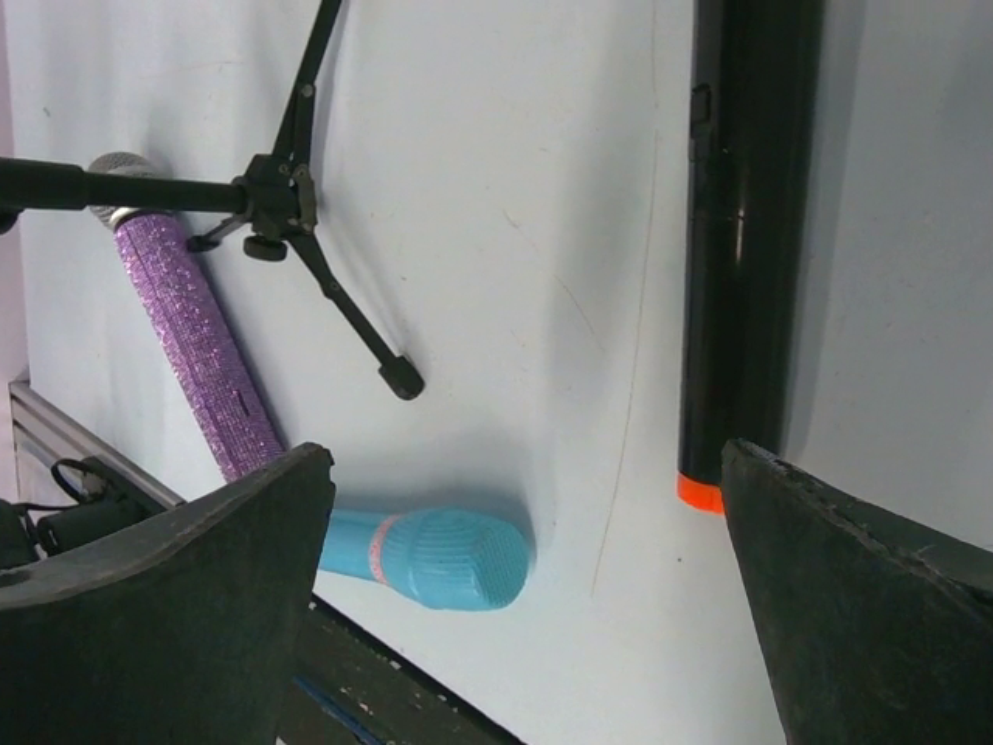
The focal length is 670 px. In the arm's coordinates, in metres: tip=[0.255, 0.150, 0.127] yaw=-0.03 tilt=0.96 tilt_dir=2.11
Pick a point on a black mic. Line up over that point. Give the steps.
Black mic: pixel (742, 233)
Where the gripper would land: (689, 402)
Offset right in the image ≈ 0.017 m
Offset up in the image ≈ 0.053 m
Image right, in the arm's axes = (cos(yaw), sin(yaw)) = (cos(-0.03), sin(-0.03)) = (1.000, -0.030)
Image up, in the arm's axes = (-sin(yaw), cos(yaw)) = (0.030, 1.000)
Move = offset right × image right + offset up × image up = 0.017 × (1.000, -0.030) + 0.053 × (0.030, 1.000) = (0.019, 0.052) m
Target = tip + move = (0.255, 0.150) + (0.019, 0.052) = (0.274, 0.202) m
Length of the move = √(0.019² + 0.052²) = 0.055 m
Already lined up (within 0.02 m)? 0.055 ≥ 0.02, so no
